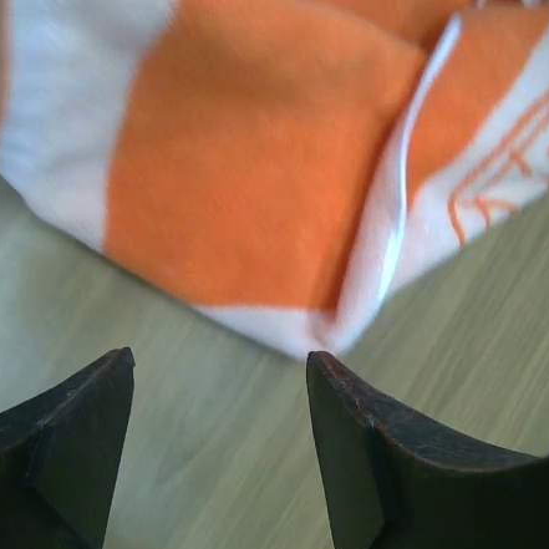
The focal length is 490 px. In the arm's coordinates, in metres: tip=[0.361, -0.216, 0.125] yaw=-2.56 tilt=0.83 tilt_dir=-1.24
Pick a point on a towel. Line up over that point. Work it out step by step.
Towel: at (278, 158)
Where the gripper would land: (172, 319)
Gap right in the picture ≈ 0.054 m
Gap up in the picture ≈ 0.082 m
Picture right, in the arm's axes = (cos(yaw), sin(yaw)) = (cos(-2.56), sin(-2.56)) = (-0.836, -0.549)
Picture up, in the arm's axes = (-sin(yaw), cos(yaw)) = (0.549, -0.836)
Move = gap right · picture right + gap up · picture up = 0.054 · (-0.836, -0.549) + 0.082 · (0.549, -0.836) = (0.000, -0.098) m
Target = tip + move = (0.361, -0.216) + (0.000, -0.098) = (0.361, -0.314) m
Distance to move = √(0.000² + (-0.098)²) = 0.098 m
Already lined up (within 0.02 m)? 0.098 ≥ 0.02, so no
